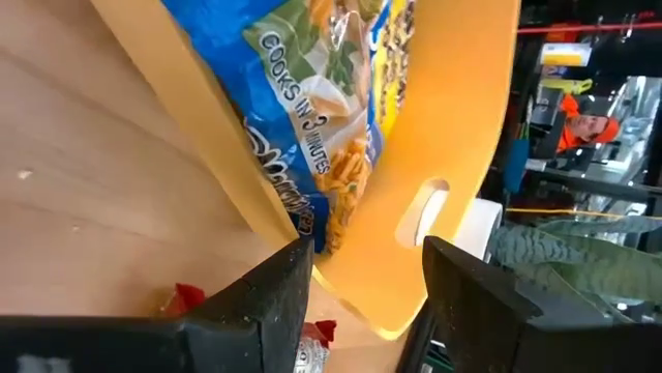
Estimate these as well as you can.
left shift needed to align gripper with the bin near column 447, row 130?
No.
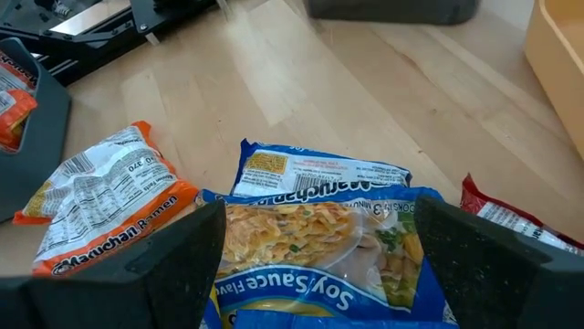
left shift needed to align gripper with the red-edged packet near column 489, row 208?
No.
